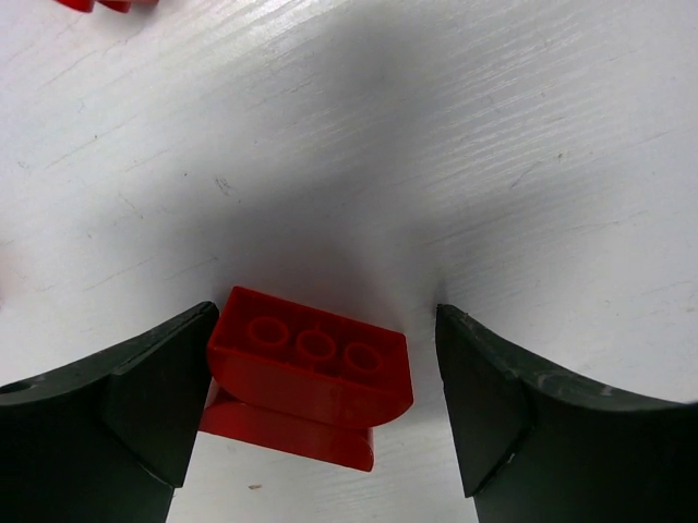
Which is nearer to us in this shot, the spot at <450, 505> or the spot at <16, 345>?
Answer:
The spot at <16, 345>
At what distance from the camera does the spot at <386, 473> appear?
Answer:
19.7 cm
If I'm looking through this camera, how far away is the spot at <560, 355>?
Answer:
15.7 cm
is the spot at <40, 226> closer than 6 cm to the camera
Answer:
No
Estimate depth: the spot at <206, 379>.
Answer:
13.5 cm
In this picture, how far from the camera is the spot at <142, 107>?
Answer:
11.9 cm
